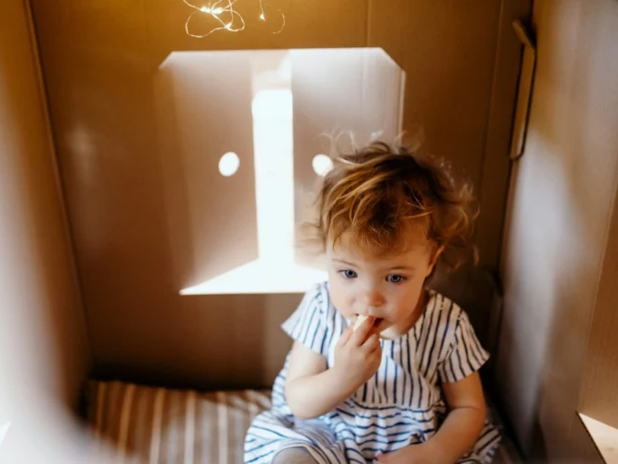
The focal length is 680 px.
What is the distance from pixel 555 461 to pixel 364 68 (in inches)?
22.8

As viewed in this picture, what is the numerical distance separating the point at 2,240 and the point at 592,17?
0.73m

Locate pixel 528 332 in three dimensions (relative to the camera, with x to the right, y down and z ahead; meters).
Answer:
(0.31, 0.14, 0.97)

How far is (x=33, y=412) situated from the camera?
899 mm

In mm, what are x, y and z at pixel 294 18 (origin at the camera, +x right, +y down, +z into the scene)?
(-19, -282, 894)

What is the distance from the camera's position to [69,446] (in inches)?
38.4

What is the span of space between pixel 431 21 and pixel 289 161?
29cm

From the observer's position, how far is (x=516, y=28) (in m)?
0.90

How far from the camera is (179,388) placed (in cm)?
115

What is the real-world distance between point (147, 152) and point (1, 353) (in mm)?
338

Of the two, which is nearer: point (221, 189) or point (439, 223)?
point (439, 223)

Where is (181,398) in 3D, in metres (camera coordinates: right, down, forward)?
(-0.20, 0.27, 1.08)

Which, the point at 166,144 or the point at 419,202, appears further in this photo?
the point at 166,144

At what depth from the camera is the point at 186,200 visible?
1.01m

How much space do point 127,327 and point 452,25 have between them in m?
0.68

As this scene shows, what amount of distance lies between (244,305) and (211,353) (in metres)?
0.11

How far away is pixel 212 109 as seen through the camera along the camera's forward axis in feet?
3.19

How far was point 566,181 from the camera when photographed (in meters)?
0.83

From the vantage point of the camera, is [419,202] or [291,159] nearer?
[419,202]

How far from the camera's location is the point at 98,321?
1.09 m

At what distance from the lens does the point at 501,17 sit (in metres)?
0.91
